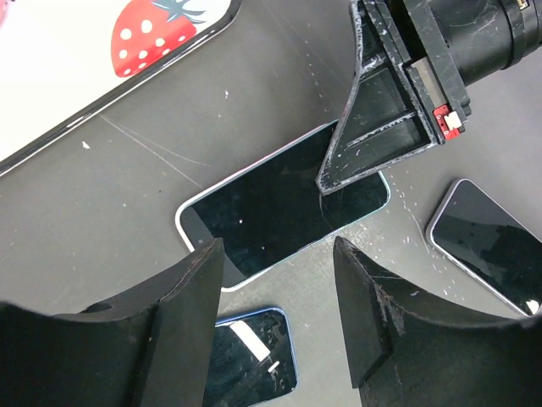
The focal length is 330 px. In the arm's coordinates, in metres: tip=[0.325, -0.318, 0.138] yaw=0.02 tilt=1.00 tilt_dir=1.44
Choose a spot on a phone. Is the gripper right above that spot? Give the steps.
Phone: pixel (469, 229)
Going straight down, the gripper lands at: (246, 244)
Gap right in the image ≈ 0.207 m
Gap up in the image ≈ 0.014 m
Image right, in the arm's axes = (cos(yaw), sin(yaw)) = (cos(0.02), sin(0.02)) = (1.000, 0.020)
Image up, in the arm's axes = (-sin(yaw), cos(yaw)) = (-0.020, 1.000)
Move = gap right × image right + gap up × image up = 0.207 × (1.000, 0.020) + 0.014 × (-0.020, 1.000) = (0.207, 0.018) m
Goal = tip + move = (0.325, -0.318) + (0.207, 0.018) = (0.532, -0.300) m
Distance to move = √(0.207² + 0.018²) = 0.208 m
Lined up (within 0.02 m)? 0.208 ≥ 0.02, so no
